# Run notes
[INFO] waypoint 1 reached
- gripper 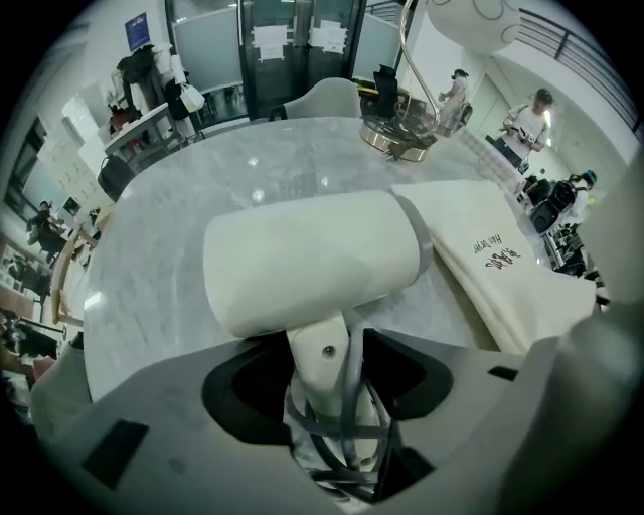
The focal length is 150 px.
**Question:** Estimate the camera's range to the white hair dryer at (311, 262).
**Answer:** 60 millimetres.

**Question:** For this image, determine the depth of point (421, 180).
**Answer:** 215 millimetres.

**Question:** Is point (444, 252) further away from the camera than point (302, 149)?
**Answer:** No.

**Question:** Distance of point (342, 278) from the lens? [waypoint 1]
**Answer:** 63 millimetres.

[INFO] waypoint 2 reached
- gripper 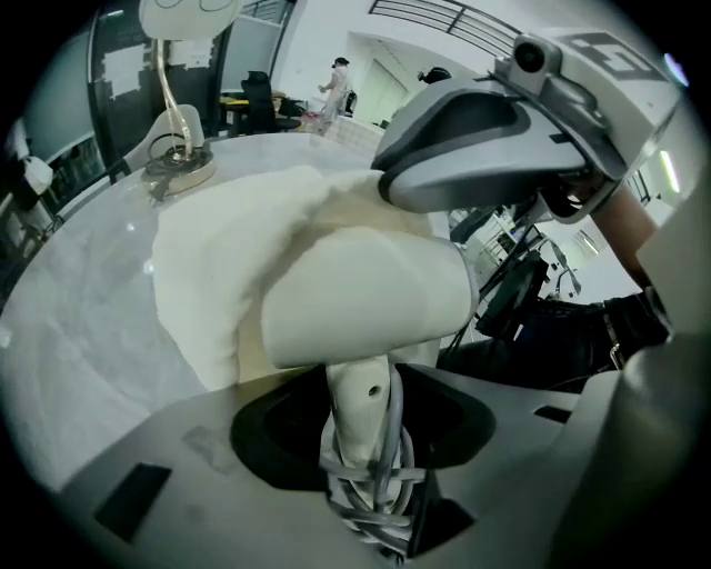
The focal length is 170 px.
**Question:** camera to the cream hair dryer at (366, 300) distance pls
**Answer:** 64 millimetres.

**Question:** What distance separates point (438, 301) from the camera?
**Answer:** 75 millimetres.

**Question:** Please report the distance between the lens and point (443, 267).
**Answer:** 78 millimetres.

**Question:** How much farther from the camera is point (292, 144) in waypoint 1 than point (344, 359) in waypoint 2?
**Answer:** 150 millimetres.

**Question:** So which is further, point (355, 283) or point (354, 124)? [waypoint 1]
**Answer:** Point (354, 124).

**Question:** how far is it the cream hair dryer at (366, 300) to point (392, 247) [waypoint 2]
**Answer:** 25 millimetres.

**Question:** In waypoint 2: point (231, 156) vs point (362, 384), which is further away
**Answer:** Point (231, 156).

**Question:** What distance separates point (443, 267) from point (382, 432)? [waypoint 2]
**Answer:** 93 millimetres.

